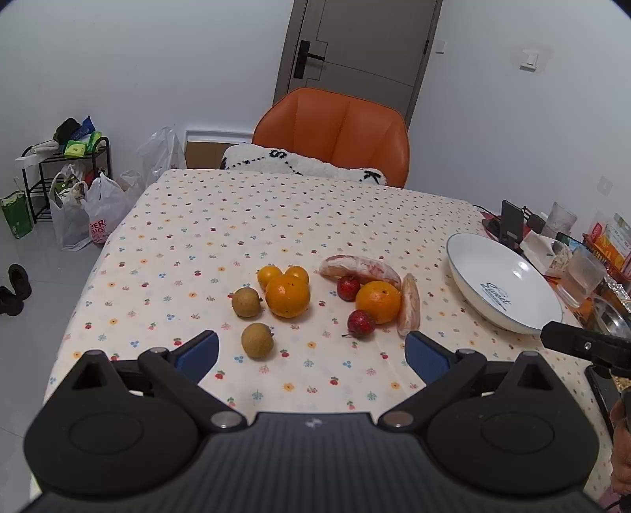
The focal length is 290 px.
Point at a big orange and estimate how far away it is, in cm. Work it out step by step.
Location: (378, 298)
Opposite edges: (361, 287), (397, 314)
Span in the image = √((397 - 361)² + (314 - 287)²) = 45 px
Actual span ≈ 4.3 cm
Distance = focal length · actual span / span in the image = 290 · 4.3 / 45 = 27.7 cm
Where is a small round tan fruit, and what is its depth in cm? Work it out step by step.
Location: (257, 341)
Opposite edges: (257, 322), (257, 358)
Span in the image = 358 - 322 = 36 px
Actual span ≈ 2.8 cm
Distance = focal length · actual span / span in the image = 290 · 2.8 / 36 = 22.6 cm
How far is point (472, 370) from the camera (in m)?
0.078
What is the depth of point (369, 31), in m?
1.304
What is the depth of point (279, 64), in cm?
137.0
